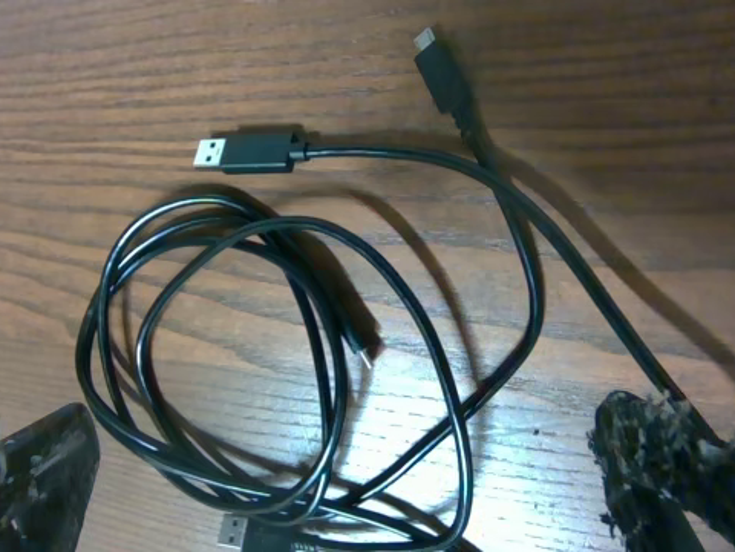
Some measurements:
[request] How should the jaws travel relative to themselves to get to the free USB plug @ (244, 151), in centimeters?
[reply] Left: 3.3 cm / up: 3.7 cm / forward: 11.0 cm.
